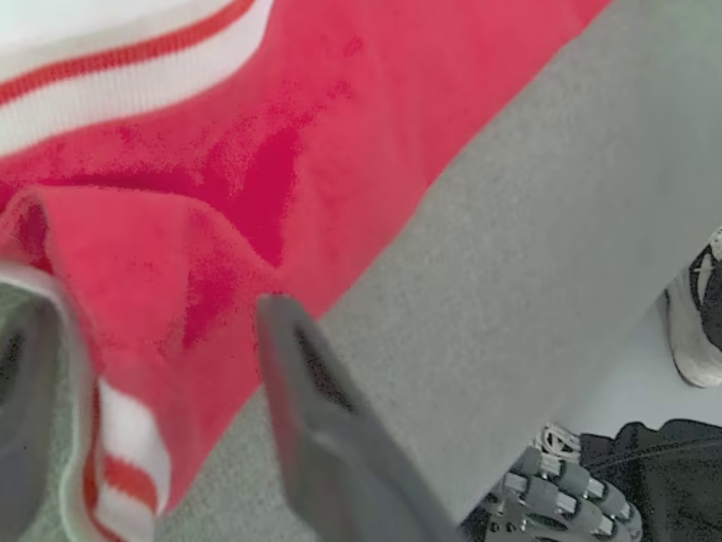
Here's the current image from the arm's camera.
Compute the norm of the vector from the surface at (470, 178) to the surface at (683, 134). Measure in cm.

12.6 centimetres

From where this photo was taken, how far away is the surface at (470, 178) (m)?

0.212 metres

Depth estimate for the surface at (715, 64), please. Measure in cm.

32.0 centimetres

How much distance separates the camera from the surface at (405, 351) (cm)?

19.5 centimetres

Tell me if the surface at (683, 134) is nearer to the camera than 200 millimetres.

No

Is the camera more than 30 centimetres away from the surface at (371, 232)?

No

